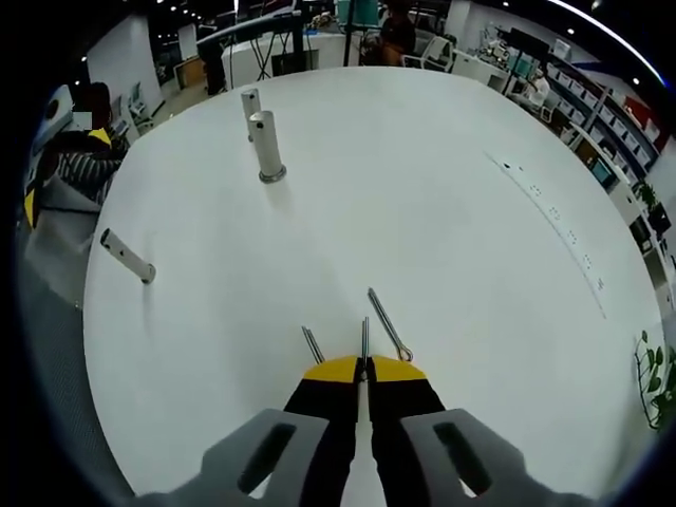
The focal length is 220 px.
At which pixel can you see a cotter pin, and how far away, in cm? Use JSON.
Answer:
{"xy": [364, 338], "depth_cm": 12.9}

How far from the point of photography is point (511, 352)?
12.5 cm

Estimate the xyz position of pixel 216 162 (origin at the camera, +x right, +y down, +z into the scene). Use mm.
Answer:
(-156, -111, 206)

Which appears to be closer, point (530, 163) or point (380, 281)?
point (380, 281)

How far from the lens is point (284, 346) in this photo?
0.406ft

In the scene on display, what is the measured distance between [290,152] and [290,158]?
1.2cm

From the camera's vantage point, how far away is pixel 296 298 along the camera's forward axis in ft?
0.457

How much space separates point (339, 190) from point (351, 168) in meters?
0.034

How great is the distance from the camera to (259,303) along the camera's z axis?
135 mm

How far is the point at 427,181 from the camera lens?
0.662 ft

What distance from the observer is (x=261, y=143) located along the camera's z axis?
0.153 m

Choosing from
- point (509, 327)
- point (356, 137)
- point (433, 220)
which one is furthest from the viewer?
point (356, 137)

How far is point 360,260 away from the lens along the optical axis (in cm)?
15.5

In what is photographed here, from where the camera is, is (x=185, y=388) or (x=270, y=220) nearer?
(x=185, y=388)

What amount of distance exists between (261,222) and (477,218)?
0.626 feet

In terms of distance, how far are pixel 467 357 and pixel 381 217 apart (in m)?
0.123

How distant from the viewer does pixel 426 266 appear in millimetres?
156

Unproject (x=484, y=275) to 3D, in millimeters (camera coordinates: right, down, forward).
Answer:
(105, 13, 155)
